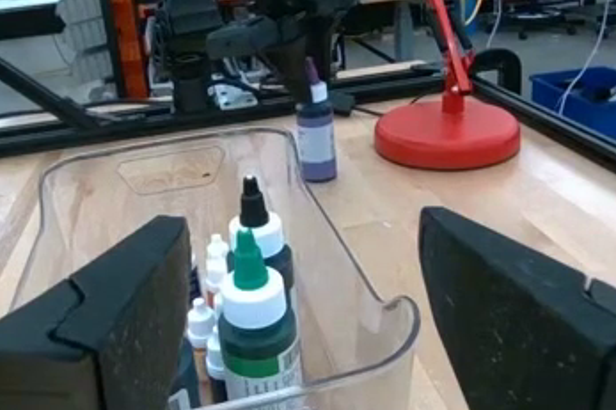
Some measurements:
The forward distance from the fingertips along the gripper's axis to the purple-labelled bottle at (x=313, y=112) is 415 mm.
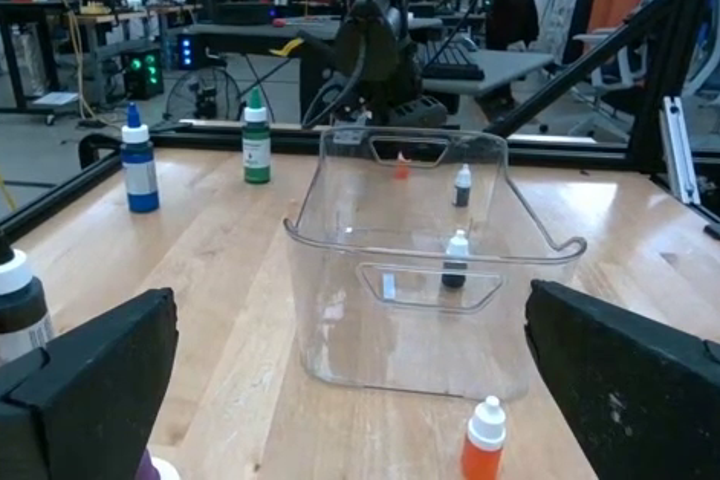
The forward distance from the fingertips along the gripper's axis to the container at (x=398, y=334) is 141 mm.
